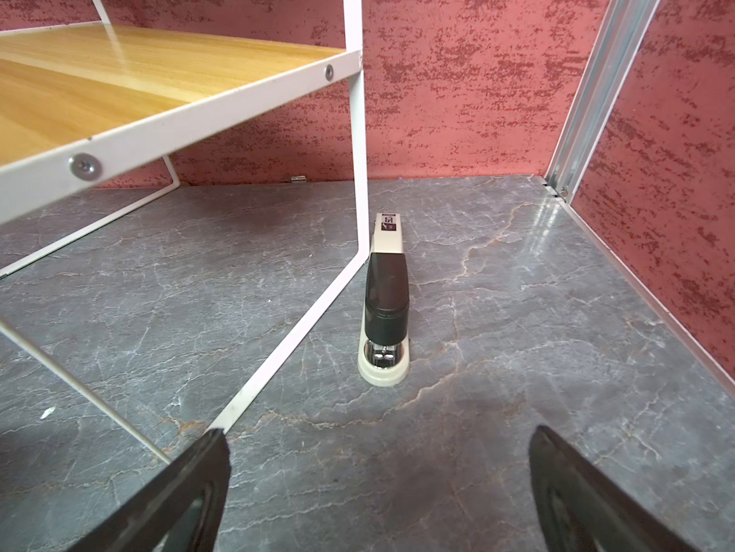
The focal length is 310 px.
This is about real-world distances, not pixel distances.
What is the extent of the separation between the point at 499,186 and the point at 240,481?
39.4 cm

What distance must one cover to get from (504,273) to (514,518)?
0.595 feet

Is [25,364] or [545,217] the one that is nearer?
[25,364]

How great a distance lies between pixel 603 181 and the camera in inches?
15.48

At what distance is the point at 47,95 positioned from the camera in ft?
0.42

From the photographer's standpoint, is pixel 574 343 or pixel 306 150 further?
pixel 306 150

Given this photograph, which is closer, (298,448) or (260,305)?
(298,448)

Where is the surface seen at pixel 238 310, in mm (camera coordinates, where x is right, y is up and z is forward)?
(-108, -27, 262)

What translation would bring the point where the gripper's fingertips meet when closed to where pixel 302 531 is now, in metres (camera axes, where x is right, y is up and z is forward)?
(-0.036, -0.072, 0.065)

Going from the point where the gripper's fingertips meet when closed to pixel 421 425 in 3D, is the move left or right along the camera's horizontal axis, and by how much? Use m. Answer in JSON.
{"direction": "right", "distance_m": 0.031}

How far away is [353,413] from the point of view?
20.1 cm

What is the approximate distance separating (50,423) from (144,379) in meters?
0.05

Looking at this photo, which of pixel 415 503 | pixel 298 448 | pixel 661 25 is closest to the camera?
pixel 415 503

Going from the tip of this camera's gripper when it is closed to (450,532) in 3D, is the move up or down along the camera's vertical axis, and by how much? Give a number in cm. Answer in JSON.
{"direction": "down", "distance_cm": 7.3}

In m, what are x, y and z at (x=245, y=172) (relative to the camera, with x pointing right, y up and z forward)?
(-0.174, 0.138, 0.444)

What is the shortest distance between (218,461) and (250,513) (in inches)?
3.99

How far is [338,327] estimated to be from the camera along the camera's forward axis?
0.815 feet

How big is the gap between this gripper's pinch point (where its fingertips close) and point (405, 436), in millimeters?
106

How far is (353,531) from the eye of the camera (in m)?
0.16

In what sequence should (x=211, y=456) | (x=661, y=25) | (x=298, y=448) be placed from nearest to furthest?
(x=211, y=456) → (x=298, y=448) → (x=661, y=25)

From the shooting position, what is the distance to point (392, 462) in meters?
0.18

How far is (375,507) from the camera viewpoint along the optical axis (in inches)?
6.58

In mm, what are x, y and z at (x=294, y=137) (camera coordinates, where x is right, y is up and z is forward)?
(-98, 174, 415)

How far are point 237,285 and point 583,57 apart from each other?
0.47 meters

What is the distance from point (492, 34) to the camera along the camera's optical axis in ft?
1.14

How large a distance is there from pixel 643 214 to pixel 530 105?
18.4 cm

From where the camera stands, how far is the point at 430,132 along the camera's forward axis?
1.372 ft
